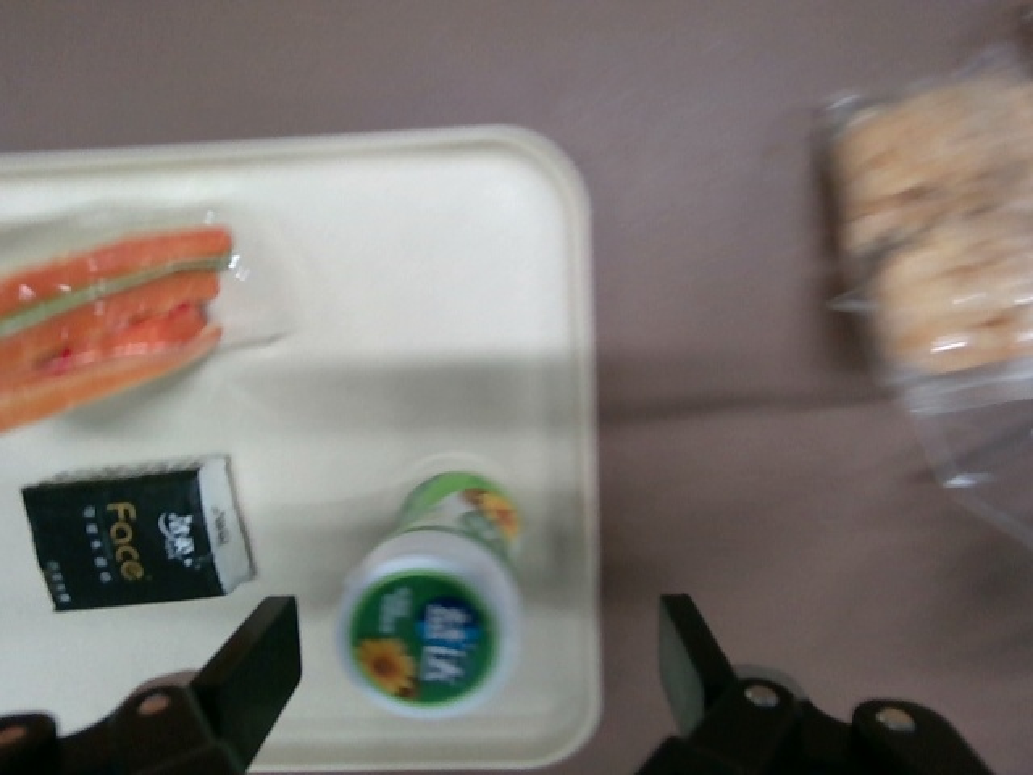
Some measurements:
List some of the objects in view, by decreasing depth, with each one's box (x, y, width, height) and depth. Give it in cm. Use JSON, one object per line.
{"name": "white tray", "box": [0, 128, 600, 644], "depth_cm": 24.8}
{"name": "orange packaged sandwich", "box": [0, 216, 239, 215], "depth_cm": 20.3}
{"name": "packaged beige crackers", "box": [830, 73, 203, 300], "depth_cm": 20.1}
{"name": "green white plastic bottle", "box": [337, 471, 184, 247], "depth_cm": 18.4}

